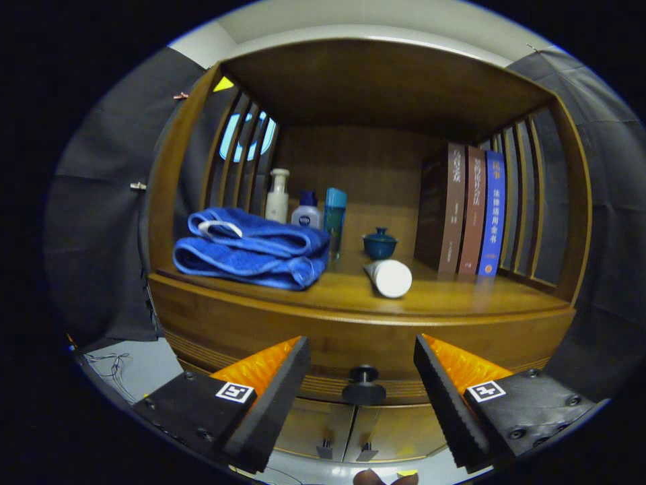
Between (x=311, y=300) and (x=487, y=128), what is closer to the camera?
(x=311, y=300)

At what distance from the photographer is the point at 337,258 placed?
0.406 meters

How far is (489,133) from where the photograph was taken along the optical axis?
34.0 cm

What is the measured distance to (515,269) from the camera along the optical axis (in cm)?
27.0

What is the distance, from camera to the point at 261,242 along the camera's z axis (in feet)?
0.785

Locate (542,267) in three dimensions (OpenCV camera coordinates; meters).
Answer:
(0.776, 0.093, 0.488)

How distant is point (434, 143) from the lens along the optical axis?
46.0 cm

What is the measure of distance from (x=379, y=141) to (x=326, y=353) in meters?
0.531

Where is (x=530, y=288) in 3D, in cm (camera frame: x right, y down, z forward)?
(30.0, 7.6, 20.9)

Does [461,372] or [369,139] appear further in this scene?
[369,139]

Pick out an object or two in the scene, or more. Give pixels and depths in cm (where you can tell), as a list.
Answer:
- round dark knob (363, 385)
- folded blue towel (250, 248): 22.3 cm
- white tube (389, 277): 20.7 cm
- small blue lidded cup (379, 244): 39.0 cm
- countertop (453, 296): 20.7 cm

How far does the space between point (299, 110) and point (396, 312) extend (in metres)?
0.506

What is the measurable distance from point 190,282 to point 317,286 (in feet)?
0.478

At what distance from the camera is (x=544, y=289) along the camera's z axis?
184mm

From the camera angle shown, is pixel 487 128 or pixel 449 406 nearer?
pixel 449 406

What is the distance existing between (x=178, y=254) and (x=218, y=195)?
0.619 ft

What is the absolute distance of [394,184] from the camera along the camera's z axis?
1.603ft

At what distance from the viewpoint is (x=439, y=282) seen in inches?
10.50
